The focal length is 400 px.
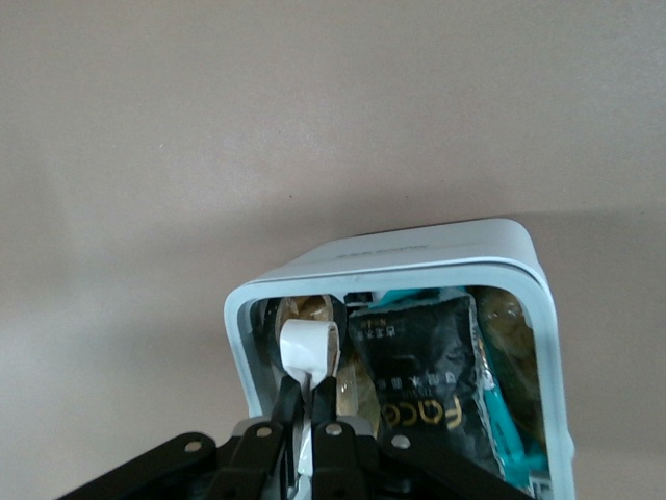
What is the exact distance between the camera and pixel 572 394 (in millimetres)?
261

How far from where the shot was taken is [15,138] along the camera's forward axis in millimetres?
413

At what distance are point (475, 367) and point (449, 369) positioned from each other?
0.011 metres

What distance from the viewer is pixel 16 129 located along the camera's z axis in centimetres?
40.9

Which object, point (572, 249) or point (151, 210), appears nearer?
point (572, 249)

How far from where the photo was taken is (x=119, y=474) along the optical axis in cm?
9.8

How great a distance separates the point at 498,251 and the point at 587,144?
11.8 cm

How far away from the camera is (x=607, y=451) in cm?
26.2

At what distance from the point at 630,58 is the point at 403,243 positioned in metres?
0.151

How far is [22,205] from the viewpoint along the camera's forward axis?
1.435 ft

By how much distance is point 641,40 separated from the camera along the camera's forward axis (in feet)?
0.669

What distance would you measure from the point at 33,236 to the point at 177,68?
0.279 m

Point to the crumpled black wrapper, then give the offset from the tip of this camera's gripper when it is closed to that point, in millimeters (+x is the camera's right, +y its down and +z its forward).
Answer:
(420,366), offset (46, -13, 2)

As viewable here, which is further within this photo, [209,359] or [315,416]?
[209,359]

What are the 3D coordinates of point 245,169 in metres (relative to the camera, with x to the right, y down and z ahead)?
(-0.071, -0.064, 0.314)

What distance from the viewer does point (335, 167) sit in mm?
285

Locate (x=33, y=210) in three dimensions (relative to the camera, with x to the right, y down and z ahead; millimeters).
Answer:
(-328, -44, 433)

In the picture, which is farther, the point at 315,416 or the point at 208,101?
the point at 208,101
